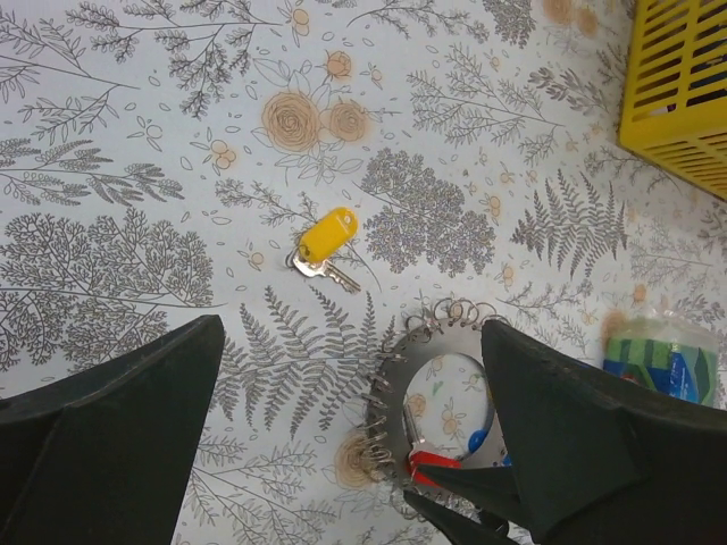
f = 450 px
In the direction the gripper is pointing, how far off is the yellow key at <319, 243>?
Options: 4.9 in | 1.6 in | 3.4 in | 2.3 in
4.9 in

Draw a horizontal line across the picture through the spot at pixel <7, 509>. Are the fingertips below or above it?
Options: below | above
above

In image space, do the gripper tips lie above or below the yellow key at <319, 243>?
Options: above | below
below

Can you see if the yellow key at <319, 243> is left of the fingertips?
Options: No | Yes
Yes

